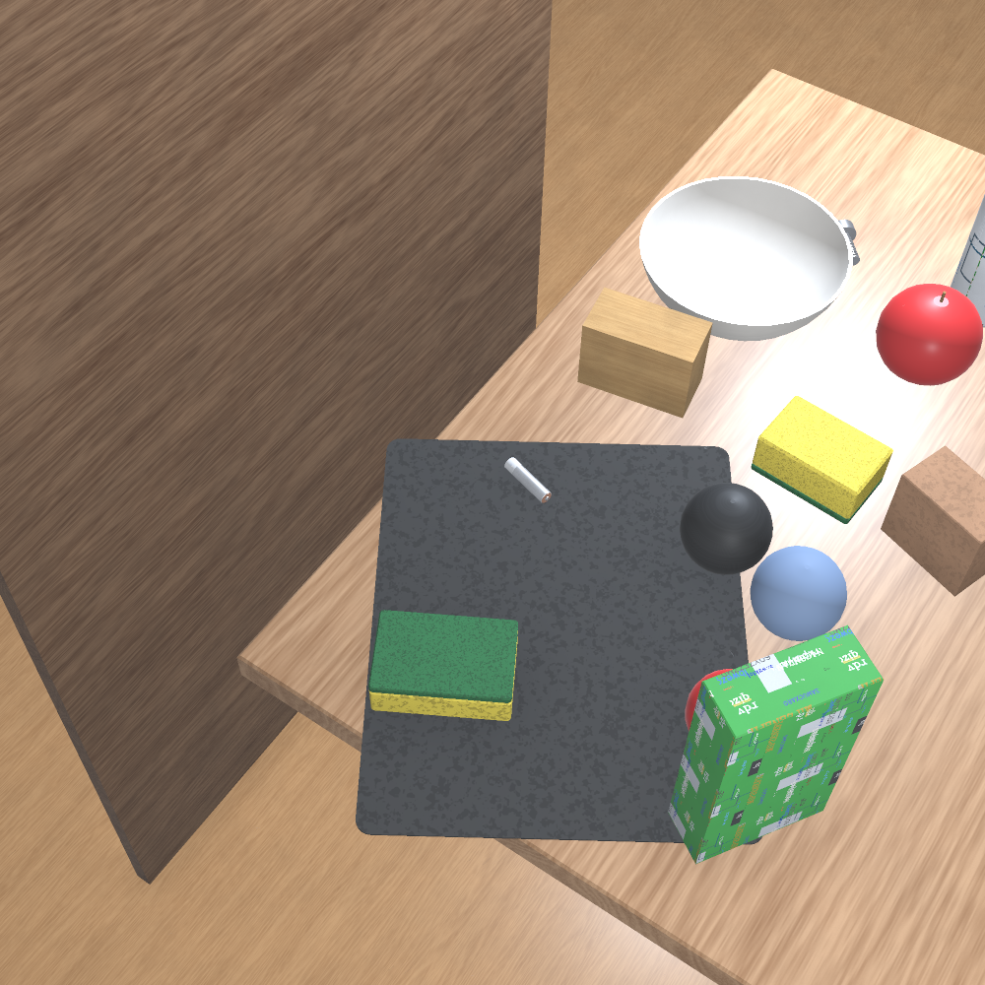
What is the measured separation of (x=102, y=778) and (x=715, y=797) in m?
0.854

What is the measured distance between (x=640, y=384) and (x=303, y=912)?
34.79 inches

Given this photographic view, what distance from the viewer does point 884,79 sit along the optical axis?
104.58 inches

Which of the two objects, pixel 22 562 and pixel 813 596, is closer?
pixel 813 596

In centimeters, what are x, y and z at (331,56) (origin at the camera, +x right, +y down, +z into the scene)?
(-13.8, -37.3, 124.2)

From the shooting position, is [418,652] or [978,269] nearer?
[418,652]

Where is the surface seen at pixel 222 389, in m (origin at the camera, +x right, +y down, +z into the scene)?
(-0.251, -0.096, 1.345)

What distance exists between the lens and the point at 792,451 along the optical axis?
1085 mm

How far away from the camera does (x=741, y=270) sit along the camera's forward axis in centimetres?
124.8

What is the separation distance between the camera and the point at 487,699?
38.09 inches

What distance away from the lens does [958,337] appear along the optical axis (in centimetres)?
112.2

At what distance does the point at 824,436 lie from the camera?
1094 mm

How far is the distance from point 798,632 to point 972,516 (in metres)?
0.150

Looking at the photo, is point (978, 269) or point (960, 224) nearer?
point (978, 269)

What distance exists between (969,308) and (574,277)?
125.4 cm

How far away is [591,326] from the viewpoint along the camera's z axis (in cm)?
112.2

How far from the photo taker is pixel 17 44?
0.935 meters
